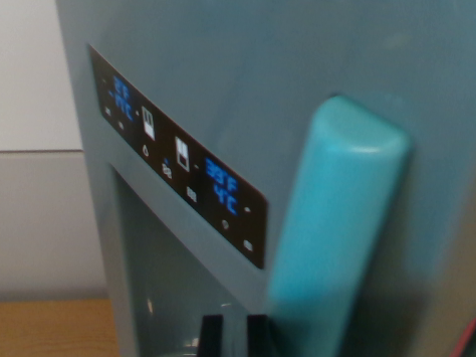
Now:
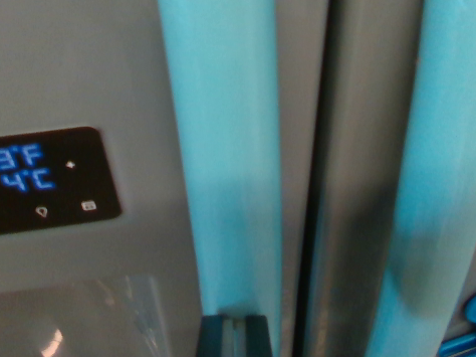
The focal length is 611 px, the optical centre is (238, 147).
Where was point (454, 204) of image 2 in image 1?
out of view
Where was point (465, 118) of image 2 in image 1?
out of view
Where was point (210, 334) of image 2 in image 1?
on the gripper
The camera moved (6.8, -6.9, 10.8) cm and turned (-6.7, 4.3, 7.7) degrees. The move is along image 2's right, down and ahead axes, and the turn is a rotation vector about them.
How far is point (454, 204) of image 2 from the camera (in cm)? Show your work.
In image 1: out of view, so can't triangulate
Depth: about 14.6 cm
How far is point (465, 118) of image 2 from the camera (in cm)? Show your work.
In image 1: out of view, so can't triangulate
Depth: about 13.4 cm
